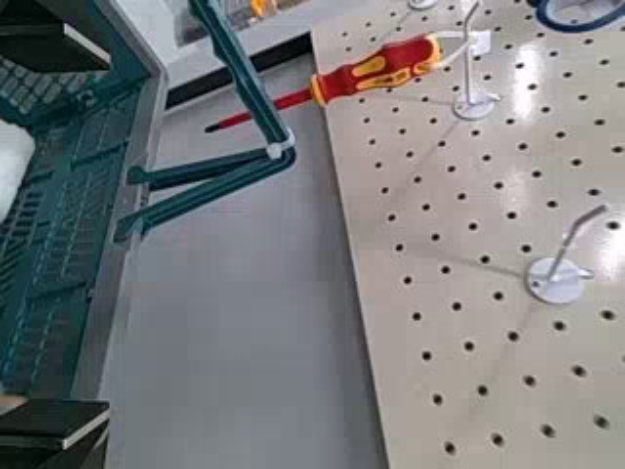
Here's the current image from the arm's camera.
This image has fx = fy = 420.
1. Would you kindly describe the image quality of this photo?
The photo is fairly bright but low in resolution and slightly soft.
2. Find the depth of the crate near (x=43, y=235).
0.298 meters.
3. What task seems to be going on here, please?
Possibly hanging or removing tools on a pegboard
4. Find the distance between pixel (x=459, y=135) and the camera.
0.363 meters.
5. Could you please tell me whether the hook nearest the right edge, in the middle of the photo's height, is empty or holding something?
That hook is empty, with nothing hanging from it.
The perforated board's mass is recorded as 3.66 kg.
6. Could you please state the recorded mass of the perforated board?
3.66 kg
